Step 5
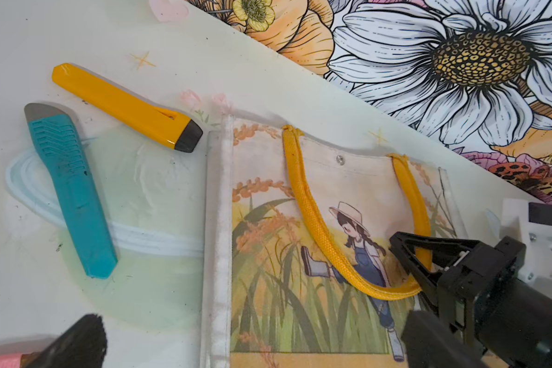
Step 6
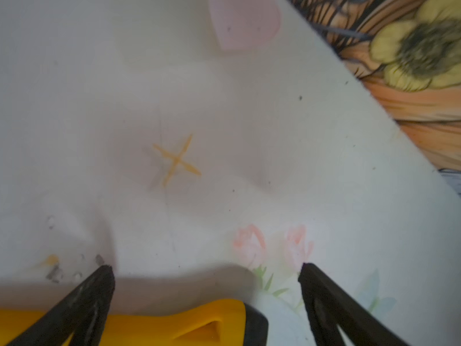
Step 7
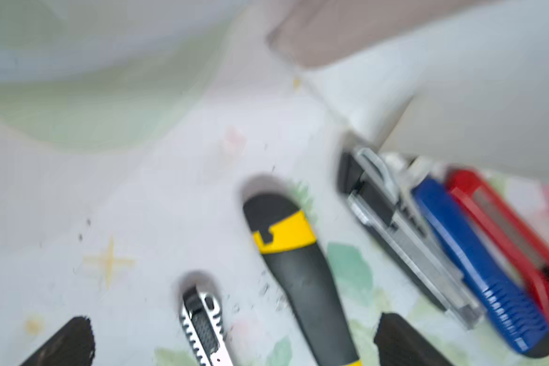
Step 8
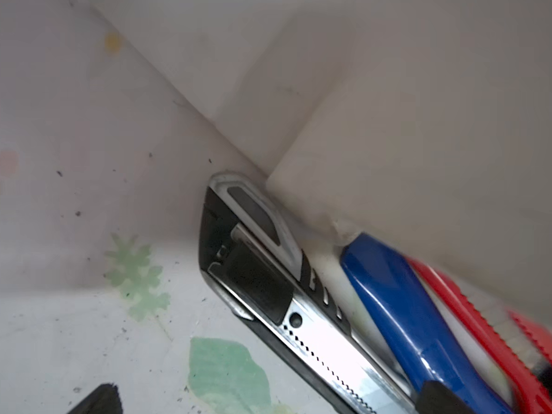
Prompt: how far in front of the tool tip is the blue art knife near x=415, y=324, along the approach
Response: 40 mm

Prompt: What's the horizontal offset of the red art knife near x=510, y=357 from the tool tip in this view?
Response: 110 mm right

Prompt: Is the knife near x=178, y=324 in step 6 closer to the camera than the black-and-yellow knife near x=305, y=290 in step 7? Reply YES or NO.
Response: YES

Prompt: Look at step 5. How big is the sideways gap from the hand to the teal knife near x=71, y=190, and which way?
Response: 150 mm left

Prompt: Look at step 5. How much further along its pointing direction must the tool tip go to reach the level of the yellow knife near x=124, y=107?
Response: 227 mm

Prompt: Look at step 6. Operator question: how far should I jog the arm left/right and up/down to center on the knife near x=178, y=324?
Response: 15 mm left; 21 mm down

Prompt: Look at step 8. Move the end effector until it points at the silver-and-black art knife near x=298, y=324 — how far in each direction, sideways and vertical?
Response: 10 mm right; 2 mm up

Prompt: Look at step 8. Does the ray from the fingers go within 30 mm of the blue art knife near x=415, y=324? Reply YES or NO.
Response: NO

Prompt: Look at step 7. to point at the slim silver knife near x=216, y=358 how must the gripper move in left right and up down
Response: 15 mm left; 126 mm down

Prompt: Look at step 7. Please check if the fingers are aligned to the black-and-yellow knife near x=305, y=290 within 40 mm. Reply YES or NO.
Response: NO

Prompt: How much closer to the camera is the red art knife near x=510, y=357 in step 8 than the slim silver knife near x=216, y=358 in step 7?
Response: 74 mm

